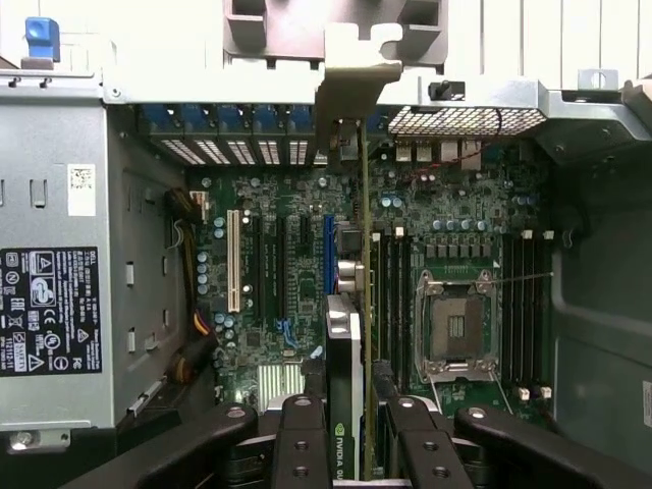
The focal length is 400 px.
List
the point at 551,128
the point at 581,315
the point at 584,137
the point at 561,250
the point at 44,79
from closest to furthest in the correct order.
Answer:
1. the point at 44,79
2. the point at 584,137
3. the point at 551,128
4. the point at 581,315
5. the point at 561,250

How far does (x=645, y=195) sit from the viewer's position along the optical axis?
0.273 m

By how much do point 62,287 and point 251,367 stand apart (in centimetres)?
18.7

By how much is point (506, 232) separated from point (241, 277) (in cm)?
24.2

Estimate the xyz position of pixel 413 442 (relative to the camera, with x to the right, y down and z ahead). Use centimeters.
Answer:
(1.9, 4.2, 8.7)

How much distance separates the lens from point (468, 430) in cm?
9.7

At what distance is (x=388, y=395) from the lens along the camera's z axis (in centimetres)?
11.8

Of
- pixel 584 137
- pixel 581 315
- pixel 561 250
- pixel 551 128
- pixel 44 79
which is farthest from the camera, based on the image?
pixel 561 250

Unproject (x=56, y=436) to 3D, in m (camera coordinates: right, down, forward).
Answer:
(-0.137, 0.095, 0.202)

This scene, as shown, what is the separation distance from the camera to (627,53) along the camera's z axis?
1.289 feet

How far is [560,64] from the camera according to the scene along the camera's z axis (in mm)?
389

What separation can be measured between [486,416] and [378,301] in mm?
257

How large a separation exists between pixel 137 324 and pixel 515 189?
1.086ft

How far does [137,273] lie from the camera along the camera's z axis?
238 millimetres

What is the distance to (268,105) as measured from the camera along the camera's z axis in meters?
0.206

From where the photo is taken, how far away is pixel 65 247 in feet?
0.654

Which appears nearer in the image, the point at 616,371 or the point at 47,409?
the point at 47,409

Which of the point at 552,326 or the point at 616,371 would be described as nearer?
the point at 616,371

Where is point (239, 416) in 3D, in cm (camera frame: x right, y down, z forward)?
(-2.1, 4.1, 9.9)

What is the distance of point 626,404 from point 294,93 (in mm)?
316

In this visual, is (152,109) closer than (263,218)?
Yes

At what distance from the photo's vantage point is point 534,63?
1.270 ft

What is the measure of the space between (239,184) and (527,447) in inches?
12.03
